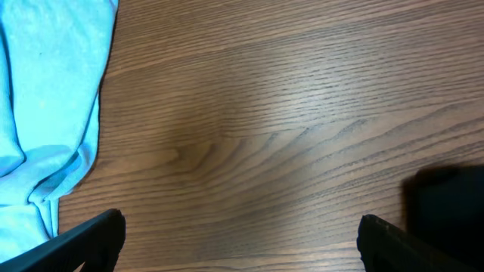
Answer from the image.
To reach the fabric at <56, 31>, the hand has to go left.
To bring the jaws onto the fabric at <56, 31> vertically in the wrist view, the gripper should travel 0.06 m up.
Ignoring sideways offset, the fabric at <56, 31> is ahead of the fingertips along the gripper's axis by 0.20 m.
